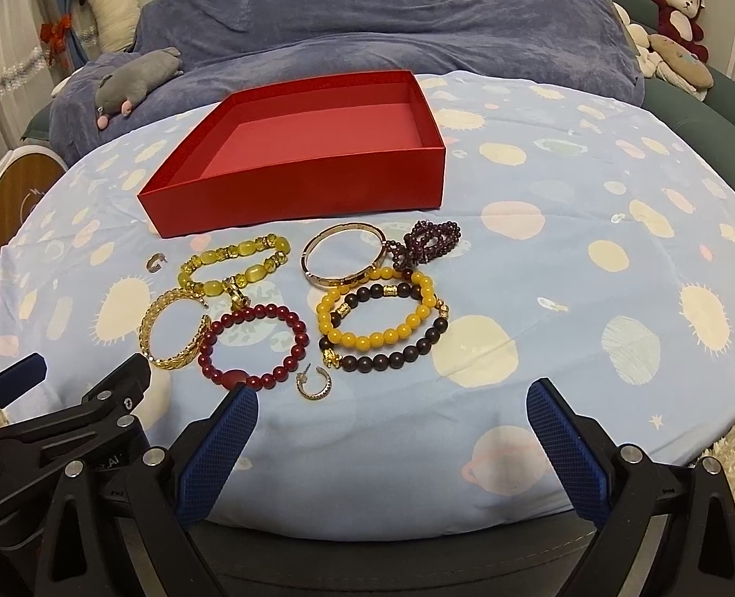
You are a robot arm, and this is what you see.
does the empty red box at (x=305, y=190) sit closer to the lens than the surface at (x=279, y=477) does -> nope
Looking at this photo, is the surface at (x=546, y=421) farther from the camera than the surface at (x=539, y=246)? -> nope
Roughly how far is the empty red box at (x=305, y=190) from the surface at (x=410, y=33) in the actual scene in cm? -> 118.9
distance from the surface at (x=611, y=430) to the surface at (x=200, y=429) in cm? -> 18.0
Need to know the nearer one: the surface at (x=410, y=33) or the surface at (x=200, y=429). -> surface at (x=200, y=429)
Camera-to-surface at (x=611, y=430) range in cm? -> 12.7
